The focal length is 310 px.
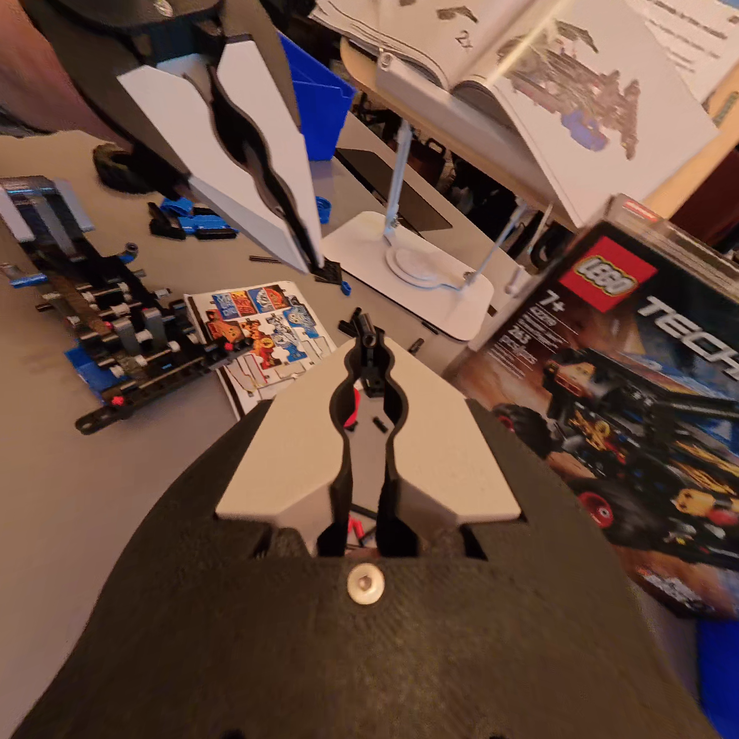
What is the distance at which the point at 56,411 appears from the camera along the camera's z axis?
0.196 m

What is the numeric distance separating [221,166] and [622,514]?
0.333 metres

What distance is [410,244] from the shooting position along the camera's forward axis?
0.449m

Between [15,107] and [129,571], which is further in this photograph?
[15,107]

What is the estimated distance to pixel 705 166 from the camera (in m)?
0.243

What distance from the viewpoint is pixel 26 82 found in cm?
16.0

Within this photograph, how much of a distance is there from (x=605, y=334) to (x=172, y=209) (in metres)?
0.402

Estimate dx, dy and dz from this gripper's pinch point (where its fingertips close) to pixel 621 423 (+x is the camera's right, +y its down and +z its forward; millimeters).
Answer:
(158, 49, 43)

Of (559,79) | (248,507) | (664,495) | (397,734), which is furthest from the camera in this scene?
(559,79)

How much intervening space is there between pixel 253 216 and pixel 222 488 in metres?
0.131

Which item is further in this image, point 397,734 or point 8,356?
point 8,356

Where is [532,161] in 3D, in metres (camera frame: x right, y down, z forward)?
(0.129, -0.165, 0.247)

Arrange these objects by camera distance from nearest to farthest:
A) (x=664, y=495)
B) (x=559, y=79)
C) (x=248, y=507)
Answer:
(x=248, y=507), (x=664, y=495), (x=559, y=79)

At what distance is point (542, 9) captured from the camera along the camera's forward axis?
0.786ft

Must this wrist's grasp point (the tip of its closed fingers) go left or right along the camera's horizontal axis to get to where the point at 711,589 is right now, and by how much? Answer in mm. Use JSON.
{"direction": "right", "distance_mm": 240}

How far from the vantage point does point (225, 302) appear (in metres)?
0.289

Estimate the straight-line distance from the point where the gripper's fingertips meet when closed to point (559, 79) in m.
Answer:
0.256

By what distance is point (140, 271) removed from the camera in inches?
8.54

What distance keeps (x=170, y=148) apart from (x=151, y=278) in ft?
0.601

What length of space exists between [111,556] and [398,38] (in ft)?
1.417

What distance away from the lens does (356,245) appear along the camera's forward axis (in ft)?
1.343

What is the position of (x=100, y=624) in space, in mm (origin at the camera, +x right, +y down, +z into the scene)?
(-42, 39, 48)

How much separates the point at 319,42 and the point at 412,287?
2629 mm

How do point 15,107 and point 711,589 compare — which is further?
point 711,589

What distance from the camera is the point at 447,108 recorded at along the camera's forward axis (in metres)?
0.259

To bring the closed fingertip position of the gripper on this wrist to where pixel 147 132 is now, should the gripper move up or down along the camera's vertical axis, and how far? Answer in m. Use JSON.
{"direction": "up", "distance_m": 0.084}

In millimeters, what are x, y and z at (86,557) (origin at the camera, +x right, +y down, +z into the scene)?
(-149, 99, 163)
